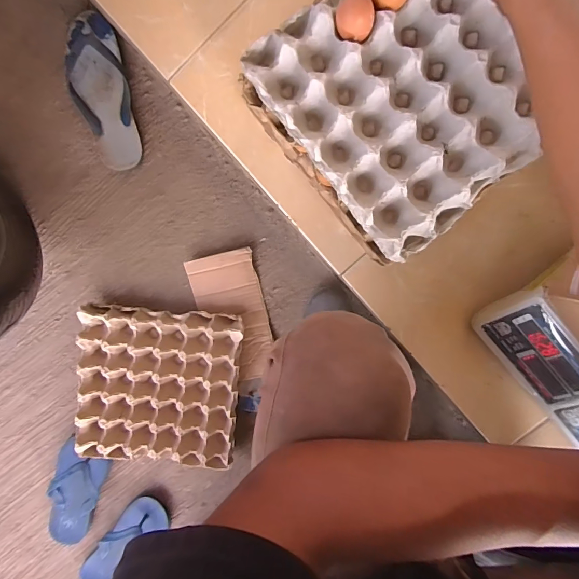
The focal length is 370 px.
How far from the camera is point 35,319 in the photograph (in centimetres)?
74.9

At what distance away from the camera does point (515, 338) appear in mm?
554

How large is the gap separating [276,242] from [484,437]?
487 mm

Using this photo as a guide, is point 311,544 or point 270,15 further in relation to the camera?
point 270,15

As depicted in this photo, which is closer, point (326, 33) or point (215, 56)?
point (326, 33)

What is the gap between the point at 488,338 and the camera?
574 millimetres

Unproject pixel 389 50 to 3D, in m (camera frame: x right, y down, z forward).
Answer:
(0.111, -0.266, 0.416)

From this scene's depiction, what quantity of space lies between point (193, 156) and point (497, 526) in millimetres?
685

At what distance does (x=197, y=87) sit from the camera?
57.6 centimetres

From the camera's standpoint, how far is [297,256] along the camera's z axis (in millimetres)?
706

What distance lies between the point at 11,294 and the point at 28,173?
0.910 ft

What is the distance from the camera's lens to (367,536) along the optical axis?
0.210m

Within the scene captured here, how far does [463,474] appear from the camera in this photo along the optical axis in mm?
221

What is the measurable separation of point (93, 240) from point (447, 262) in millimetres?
649

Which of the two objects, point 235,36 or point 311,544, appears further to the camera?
point 235,36

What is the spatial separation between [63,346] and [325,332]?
687 mm

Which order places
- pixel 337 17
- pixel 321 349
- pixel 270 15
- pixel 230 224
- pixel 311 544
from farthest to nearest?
1. pixel 230 224
2. pixel 270 15
3. pixel 337 17
4. pixel 321 349
5. pixel 311 544

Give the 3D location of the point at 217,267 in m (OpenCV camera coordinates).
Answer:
(-0.135, -0.041, 0.695)

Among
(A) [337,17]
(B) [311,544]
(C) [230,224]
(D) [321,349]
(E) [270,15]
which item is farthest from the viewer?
(C) [230,224]

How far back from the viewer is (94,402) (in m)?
0.726

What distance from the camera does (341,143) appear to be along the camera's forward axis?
0.439 m

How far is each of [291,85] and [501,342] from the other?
0.469 metres

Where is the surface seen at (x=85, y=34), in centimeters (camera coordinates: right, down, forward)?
(-35.9, -45.0, 66.0)
